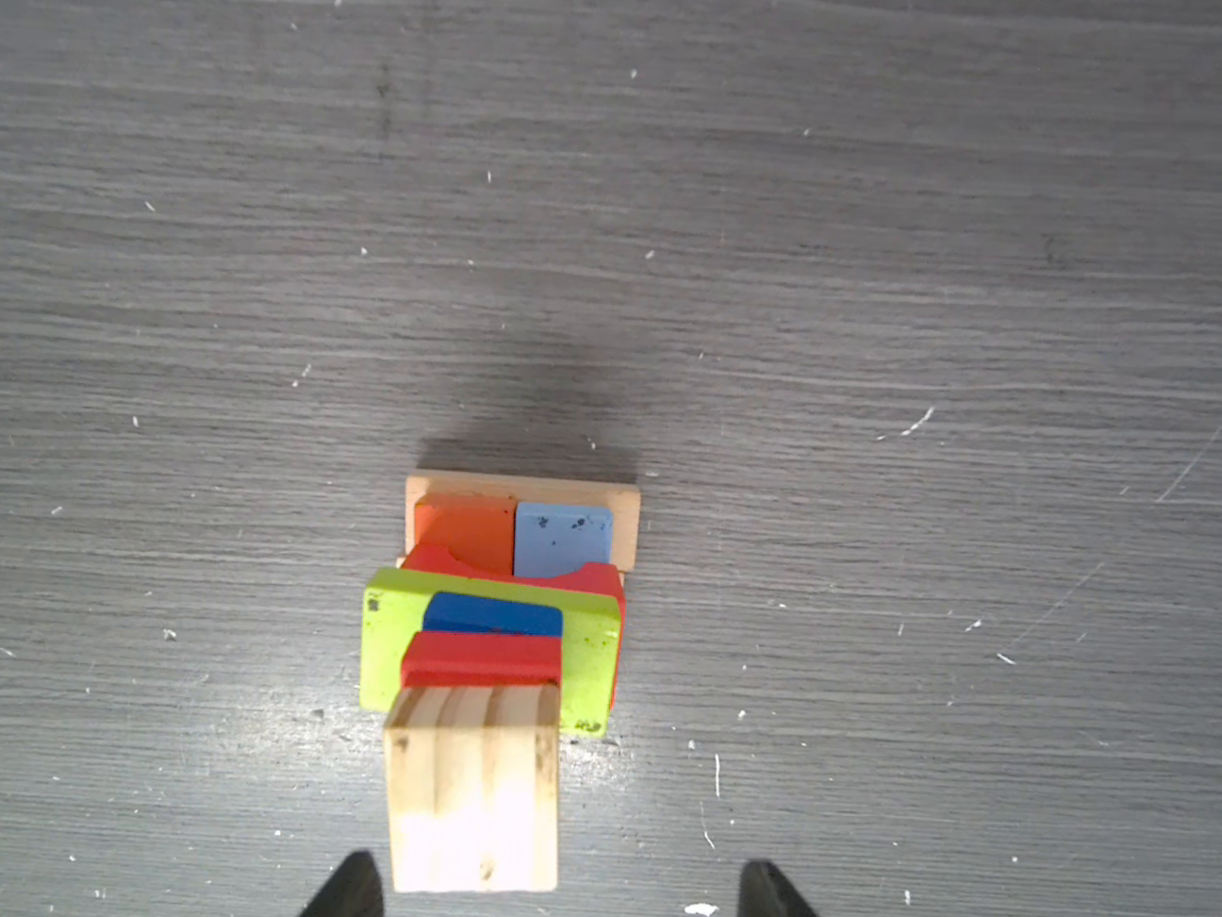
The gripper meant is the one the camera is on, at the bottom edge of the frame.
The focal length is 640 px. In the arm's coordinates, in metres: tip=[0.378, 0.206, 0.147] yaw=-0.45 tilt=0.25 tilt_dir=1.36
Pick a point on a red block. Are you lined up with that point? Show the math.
Red block: at (446, 658)
Going straight down, the gripper lands at: (568, 800)
Error right in the picture ≈ -0.025 m
Error up in the picture ≈ 0.019 m
Picture right, in the arm's axes = (cos(yaw), sin(yaw)) = (cos(-0.45), sin(-0.45)) = (0.900, -0.435)
Picture up, in the arm's axes = (-sin(yaw), cos(yaw)) = (0.435, 0.900)
Move = error right * picture right + error up * picture up = -0.025 * (0.900, -0.435) + 0.019 * (0.435, 0.900) = (-0.014, 0.028) m
Goal = tip + move = (0.378, 0.206) + (-0.014, 0.028) = (0.364, 0.234) m
Length of the move = sqrt((-0.014)^2 + 0.028^2) = 0.031 m
Lined up (within 0.02 m)? 0.031 >= 0.02, so no
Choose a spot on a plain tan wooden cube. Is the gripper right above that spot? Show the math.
Plain tan wooden cube: at (471, 741)
Going straight down, the gripper lands at: (568, 800)
Error right in the picture ≈ -0.017 m
Error up in the picture ≈ 0.011 m
Picture right, in the arm's axes = (cos(yaw), sin(yaw)) = (cos(-0.45), sin(-0.45)) = (0.900, -0.435)
Picture up, in the arm's axes = (-sin(yaw), cos(yaw)) = (0.435, 0.900)
Move = error right * picture right + error up * picture up = -0.017 * (0.900, -0.435) + 0.011 * (0.435, 0.900) = (-0.011, 0.017) m
Goal = tip + move = (0.378, 0.206) + (-0.011, 0.017) = (0.367, 0.223) m
Length of the move = sqrt((-0.011)^2 + 0.017^2) = 0.02025 m
Lined up (within 0.02 m)? 0.02025 >= 0.02, so no
